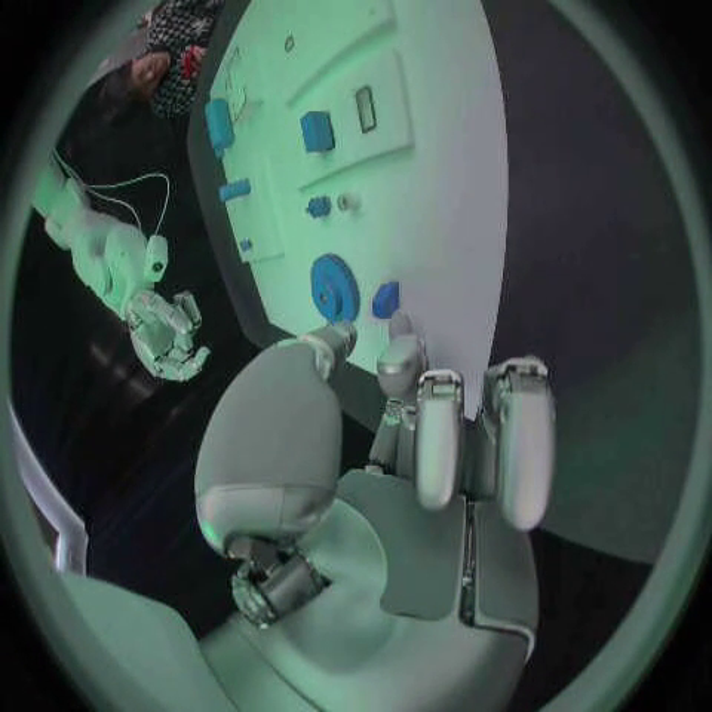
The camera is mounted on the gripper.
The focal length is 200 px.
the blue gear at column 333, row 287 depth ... 18cm
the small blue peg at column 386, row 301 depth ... 15cm
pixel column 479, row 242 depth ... 10cm
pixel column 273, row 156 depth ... 16cm
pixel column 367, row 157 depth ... 11cm
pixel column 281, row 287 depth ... 29cm
